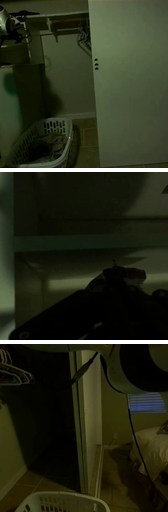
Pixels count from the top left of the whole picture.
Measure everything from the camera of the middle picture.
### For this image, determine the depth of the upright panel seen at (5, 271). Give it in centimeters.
14.2 cm.

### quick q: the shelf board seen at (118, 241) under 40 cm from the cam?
Yes.

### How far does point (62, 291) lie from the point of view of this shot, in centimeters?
50.4 cm.

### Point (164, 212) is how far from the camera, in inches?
22.7 in.

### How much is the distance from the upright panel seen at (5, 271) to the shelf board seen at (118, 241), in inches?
3.8 in.

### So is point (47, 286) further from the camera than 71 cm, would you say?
No.

